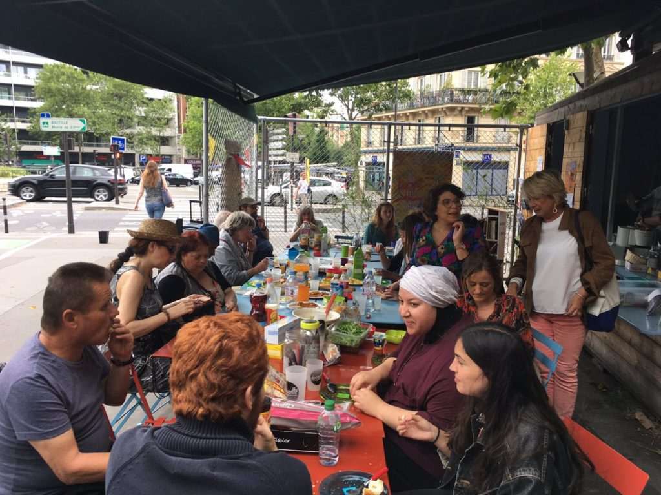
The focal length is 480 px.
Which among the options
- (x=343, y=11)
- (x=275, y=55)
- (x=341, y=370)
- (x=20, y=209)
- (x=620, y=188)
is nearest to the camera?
(x=341, y=370)

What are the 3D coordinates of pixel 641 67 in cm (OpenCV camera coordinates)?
(321, -186, 501)

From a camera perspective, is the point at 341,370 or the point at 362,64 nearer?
the point at 341,370

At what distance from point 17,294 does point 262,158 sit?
164 inches

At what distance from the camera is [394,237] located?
7.06 metres

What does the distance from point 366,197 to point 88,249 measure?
6367 mm

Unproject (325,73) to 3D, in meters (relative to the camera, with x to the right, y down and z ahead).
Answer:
(-0.06, -2.02, 5.63)

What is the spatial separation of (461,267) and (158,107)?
144 feet

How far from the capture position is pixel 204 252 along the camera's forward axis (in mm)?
3510

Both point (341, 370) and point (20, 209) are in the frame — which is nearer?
point (341, 370)

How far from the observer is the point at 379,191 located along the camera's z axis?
364 inches

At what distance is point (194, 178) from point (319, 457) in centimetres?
4067

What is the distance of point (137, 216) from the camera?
18.0 m

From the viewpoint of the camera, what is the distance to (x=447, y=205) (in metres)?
4.22

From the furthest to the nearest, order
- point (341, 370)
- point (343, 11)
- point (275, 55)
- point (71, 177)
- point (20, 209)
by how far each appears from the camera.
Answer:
1. point (71, 177)
2. point (20, 209)
3. point (275, 55)
4. point (343, 11)
5. point (341, 370)

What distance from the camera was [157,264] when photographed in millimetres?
3010

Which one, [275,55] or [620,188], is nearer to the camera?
[275,55]

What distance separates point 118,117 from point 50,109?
5.06 metres

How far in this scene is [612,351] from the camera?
4930 millimetres

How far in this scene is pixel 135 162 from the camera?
190 feet

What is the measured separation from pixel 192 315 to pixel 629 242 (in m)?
5.13

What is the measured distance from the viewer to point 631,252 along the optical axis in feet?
17.9

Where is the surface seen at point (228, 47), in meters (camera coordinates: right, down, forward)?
(-0.87, -1.71, 4.12)
